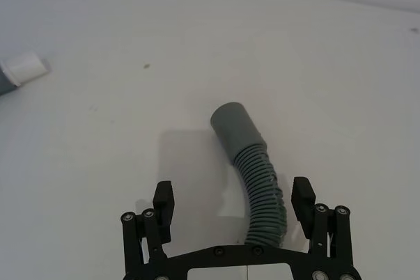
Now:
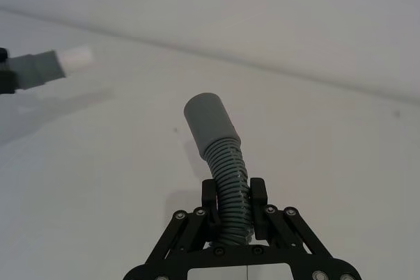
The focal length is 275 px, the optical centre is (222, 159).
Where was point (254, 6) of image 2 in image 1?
out of view
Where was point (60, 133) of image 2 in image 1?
[20, 100]
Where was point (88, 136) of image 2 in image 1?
[53, 103]
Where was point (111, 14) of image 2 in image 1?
out of view
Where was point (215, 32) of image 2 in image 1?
out of view
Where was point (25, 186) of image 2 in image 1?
out of view
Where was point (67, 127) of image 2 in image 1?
[27, 93]
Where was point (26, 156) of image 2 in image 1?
out of view
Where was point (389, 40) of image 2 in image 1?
out of view
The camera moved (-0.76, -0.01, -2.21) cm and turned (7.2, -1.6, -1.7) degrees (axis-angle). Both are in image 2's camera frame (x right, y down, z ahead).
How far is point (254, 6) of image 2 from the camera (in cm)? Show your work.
In image 1: out of view, so can't triangulate
Estimated depth ≈ 33.5 cm
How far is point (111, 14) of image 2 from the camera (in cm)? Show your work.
In image 1: out of view, so can't triangulate
Estimated depth ≈ 38.7 cm
